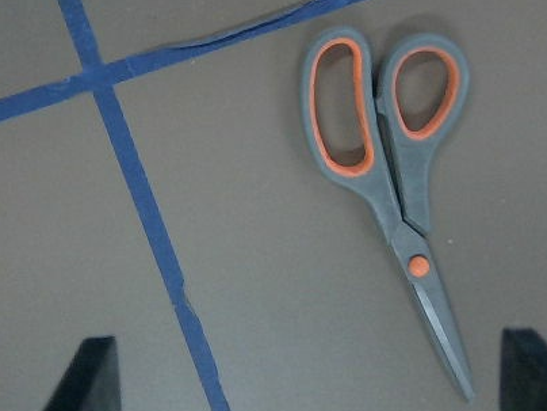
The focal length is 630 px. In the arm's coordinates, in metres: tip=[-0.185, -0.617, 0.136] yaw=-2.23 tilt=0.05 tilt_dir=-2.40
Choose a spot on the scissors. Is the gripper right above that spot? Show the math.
Scissors: at (393, 183)
Spot straight below the gripper: (271, 206)
Offset right in the picture ≈ 0.057 m
Offset up in the picture ≈ 0.011 m
Picture right, in the arm's axes = (cos(yaw), sin(yaw)) = (cos(-2.23), sin(-2.23)) = (-0.612, -0.790)
Picture up, in the arm's axes = (-sin(yaw), cos(yaw)) = (0.790, -0.612)
Move = offset right × picture right + offset up × picture up = 0.057 × (-0.612, -0.790) + 0.011 × (0.790, -0.612) = (-0.026, -0.052) m
Goal = tip + move = (-0.185, -0.617) + (-0.026, -0.052) = (-0.211, -0.669) m
Length of the move = √((-0.026)² + (-0.052)²) = 0.058 m
Lined up (within 0.02 m)? 0.058 ≥ 0.02, so no
